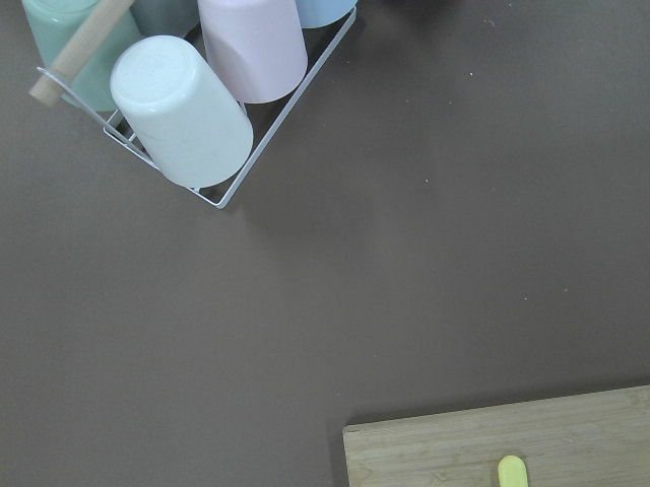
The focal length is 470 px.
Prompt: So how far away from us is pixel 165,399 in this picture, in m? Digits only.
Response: 0.411

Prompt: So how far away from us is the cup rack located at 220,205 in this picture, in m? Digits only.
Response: 0.427

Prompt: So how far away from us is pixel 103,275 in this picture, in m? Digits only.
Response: 0.428

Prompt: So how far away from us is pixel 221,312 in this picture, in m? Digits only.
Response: 0.420

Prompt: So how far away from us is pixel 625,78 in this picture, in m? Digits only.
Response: 0.437

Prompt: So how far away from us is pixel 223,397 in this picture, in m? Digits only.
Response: 0.410

